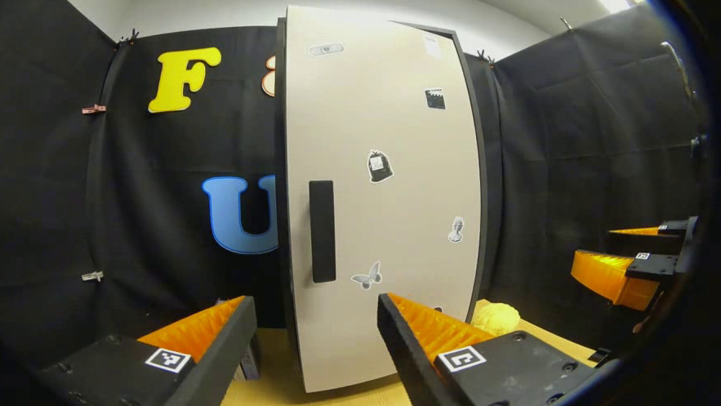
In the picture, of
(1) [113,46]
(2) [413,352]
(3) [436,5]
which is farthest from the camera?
(3) [436,5]

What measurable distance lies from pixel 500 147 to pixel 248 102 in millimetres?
1134

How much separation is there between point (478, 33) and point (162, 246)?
193.0 cm

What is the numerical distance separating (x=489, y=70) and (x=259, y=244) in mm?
1431

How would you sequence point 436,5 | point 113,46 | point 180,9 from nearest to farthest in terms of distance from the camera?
point 113,46, point 180,9, point 436,5

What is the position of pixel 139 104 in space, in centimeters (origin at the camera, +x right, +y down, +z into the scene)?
(-79.9, -39.6, 63.2)

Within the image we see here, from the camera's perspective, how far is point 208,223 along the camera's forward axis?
2.506 ft

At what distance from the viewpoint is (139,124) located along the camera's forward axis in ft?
2.114

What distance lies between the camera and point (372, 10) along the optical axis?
3.064 ft

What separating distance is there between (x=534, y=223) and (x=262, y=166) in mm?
1100

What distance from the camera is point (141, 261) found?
0.684 m

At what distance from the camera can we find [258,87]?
31.31 inches

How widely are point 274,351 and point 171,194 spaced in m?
0.697

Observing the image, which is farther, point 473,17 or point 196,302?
point 473,17

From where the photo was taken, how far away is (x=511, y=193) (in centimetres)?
105.3

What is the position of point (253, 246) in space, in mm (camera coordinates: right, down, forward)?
(-349, 172, 808)

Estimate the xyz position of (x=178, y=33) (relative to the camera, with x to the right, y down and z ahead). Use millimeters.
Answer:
(-721, -787, 653)

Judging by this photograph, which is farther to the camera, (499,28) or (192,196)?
(499,28)

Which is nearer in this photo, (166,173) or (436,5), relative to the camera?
(166,173)

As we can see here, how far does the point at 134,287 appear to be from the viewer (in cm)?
66.7

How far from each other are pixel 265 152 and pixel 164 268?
60.7 cm

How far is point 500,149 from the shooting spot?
1115 mm

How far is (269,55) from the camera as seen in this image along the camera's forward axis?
2.632 feet
